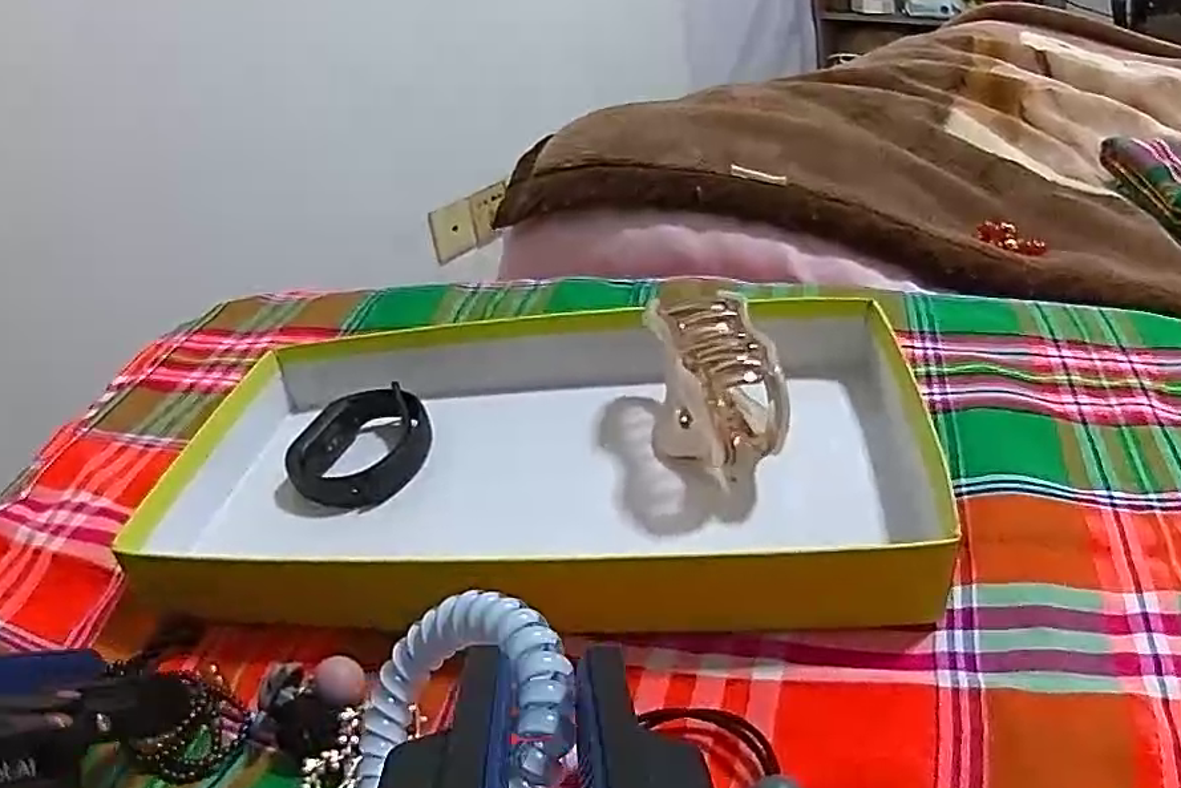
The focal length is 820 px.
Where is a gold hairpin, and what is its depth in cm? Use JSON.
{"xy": [728, 405], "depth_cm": 25.5}
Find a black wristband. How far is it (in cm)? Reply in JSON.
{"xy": [330, 435], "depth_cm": 33.7}
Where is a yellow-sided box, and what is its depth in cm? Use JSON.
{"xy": [544, 494], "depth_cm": 29.9}
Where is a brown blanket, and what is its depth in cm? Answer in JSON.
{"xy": [987, 117], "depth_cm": 63.2}
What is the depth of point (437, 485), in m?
0.315
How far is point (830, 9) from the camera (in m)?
2.002
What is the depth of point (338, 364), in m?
0.378
